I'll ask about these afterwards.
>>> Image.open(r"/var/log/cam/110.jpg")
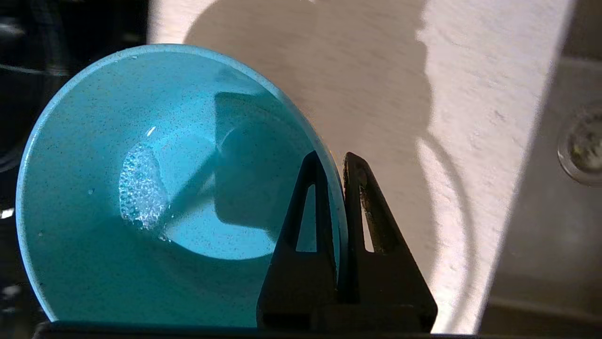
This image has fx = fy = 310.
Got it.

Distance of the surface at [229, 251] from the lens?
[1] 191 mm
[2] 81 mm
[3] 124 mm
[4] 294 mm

1

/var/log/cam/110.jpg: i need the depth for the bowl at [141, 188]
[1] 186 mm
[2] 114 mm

1

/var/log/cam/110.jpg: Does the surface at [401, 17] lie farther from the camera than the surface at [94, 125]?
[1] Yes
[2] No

1

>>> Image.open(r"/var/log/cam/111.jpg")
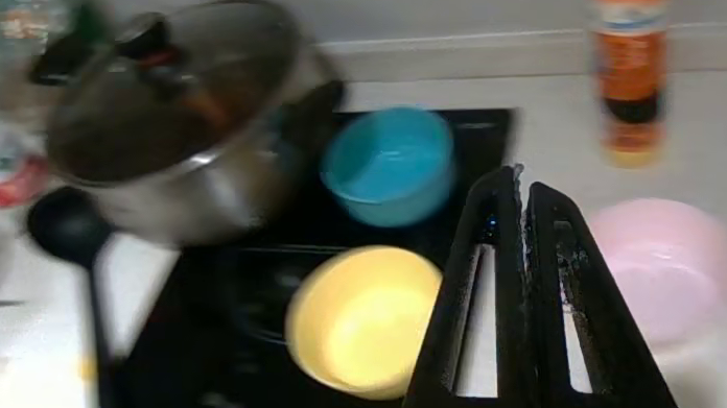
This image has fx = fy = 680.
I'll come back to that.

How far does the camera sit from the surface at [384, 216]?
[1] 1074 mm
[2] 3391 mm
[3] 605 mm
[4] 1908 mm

3

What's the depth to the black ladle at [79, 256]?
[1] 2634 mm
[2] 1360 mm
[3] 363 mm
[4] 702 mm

4

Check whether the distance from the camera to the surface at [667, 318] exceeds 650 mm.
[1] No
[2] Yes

1

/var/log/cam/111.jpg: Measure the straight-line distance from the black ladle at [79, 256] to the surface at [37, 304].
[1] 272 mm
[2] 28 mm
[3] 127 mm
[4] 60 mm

4

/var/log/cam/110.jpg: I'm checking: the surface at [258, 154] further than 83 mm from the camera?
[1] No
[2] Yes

2

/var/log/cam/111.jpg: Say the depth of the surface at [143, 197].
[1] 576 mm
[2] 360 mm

1

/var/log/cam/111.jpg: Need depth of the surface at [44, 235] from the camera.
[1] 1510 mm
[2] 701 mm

2

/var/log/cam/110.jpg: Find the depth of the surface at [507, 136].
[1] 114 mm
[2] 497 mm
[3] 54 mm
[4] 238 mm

4

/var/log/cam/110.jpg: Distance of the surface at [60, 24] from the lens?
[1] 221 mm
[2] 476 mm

1

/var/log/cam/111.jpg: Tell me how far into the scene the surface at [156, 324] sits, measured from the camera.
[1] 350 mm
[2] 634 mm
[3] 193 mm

2

